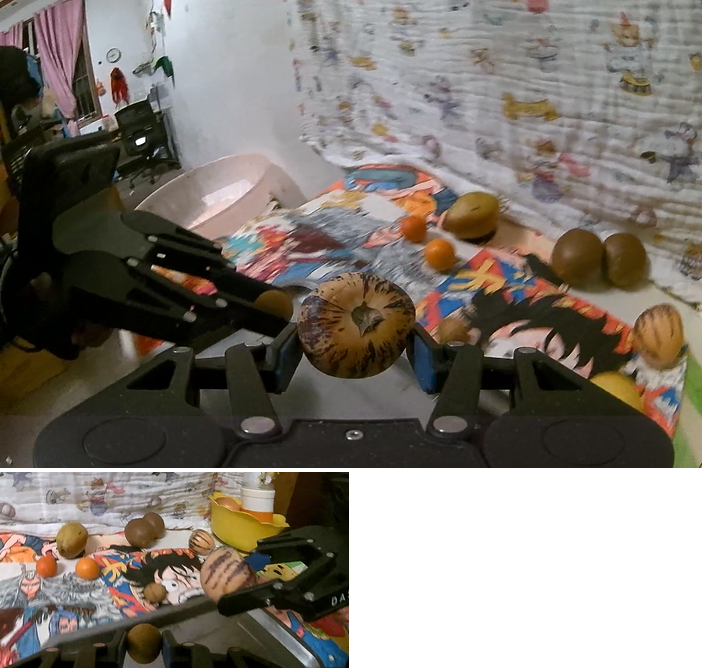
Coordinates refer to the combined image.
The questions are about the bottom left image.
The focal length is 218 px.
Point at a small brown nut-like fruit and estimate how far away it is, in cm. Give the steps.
Position in the image: (155, 592)
Endpoints: (147, 584), (161, 601)
Apparent size = sqrt((161 - 147)**2 + (601 - 584)**2) = 22 px
Actual size ~ 3.0 cm
Depth = focal length * actual size / apparent size = 218 * 3.0 / 22 = 29.7 cm
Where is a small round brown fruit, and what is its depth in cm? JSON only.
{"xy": [144, 643], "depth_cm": 14.3}
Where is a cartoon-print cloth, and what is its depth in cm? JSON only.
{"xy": [4, 602], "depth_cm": 24.1}
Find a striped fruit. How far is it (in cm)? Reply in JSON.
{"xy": [202, 542], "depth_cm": 41.1}
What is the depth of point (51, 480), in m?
0.333
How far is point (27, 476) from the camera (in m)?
0.310
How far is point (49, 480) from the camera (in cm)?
33.2
